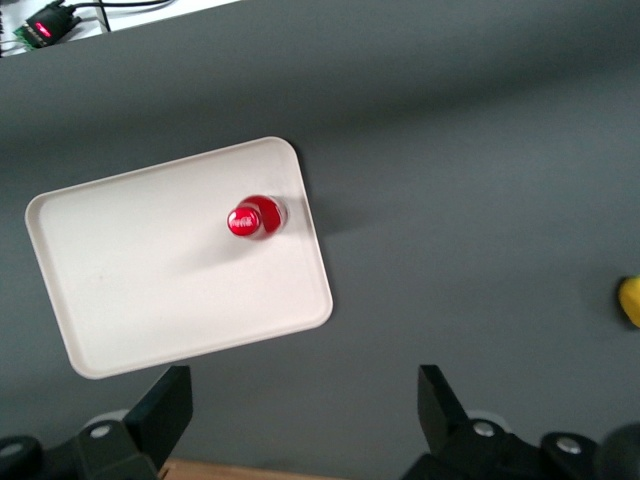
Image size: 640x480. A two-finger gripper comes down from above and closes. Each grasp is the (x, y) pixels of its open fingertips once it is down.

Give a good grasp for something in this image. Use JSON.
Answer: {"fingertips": [[249, 189], [266, 247]]}

